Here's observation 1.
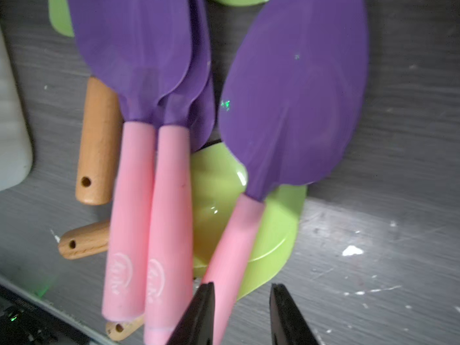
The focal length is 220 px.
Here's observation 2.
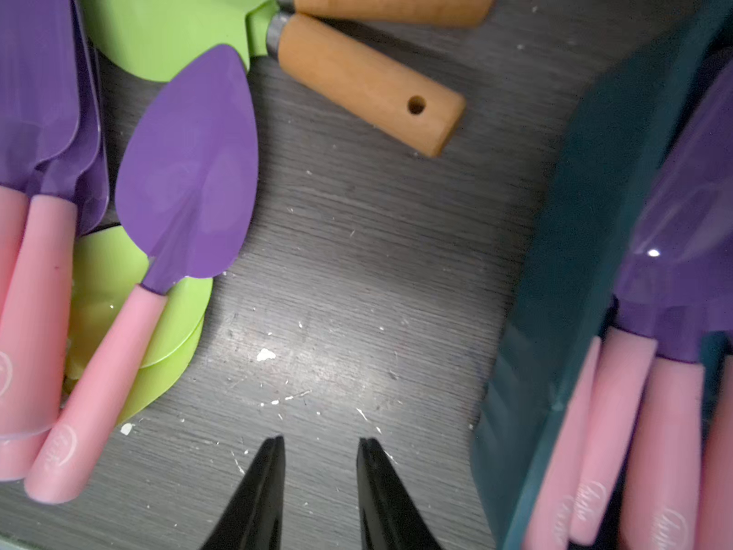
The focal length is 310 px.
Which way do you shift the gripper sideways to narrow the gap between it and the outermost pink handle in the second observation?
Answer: Left.
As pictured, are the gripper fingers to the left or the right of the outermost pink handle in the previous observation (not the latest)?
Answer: Right.
